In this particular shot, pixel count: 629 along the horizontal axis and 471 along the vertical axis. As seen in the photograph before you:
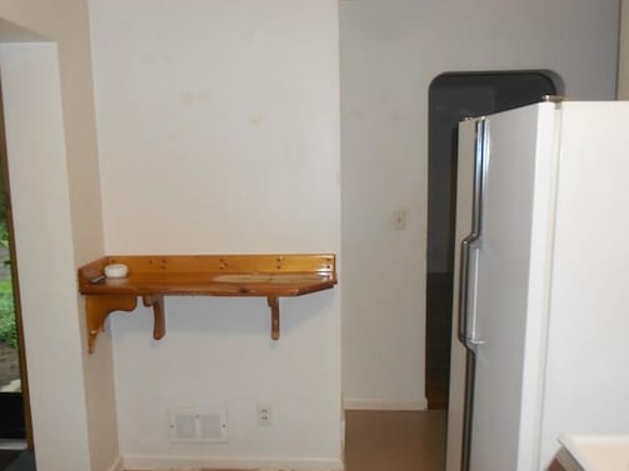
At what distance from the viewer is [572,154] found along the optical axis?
139 centimetres

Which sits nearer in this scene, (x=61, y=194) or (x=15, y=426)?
(x=61, y=194)

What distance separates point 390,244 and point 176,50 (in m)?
1.57

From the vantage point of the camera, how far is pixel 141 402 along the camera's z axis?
267 cm

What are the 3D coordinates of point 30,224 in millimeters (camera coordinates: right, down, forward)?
(-1150, -46, 2211)

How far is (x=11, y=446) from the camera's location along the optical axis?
294 centimetres

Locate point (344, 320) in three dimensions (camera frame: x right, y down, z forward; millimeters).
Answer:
(175, 502, 3289)

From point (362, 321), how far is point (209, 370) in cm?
102

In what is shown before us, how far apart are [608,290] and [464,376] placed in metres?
0.66

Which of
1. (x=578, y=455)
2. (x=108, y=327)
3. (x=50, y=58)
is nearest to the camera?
(x=578, y=455)

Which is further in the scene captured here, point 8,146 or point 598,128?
point 8,146

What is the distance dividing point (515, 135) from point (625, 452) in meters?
0.83

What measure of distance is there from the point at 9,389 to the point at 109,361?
3.10 feet

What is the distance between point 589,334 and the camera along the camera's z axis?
4.73ft

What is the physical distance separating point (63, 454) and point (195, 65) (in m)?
1.79

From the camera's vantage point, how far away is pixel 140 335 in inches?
104

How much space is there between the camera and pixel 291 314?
2.59 metres

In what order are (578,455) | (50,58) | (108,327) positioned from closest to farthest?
(578,455), (50,58), (108,327)

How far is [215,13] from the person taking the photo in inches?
95.2

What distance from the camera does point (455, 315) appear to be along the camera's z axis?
208 centimetres

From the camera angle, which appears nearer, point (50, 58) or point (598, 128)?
point (598, 128)

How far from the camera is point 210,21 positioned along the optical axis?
2423 mm

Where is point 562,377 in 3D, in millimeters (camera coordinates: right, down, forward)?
(634, 366, 1453)
